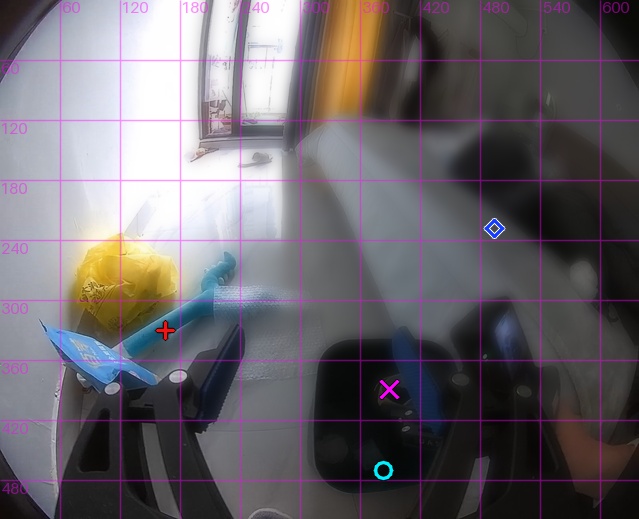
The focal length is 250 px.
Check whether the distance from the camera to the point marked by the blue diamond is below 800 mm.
yes
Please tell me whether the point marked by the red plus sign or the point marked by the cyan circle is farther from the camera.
point marked by the red plus sign
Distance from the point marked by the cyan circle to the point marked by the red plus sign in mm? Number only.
630
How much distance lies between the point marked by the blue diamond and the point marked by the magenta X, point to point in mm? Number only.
307
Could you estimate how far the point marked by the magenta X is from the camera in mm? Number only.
259
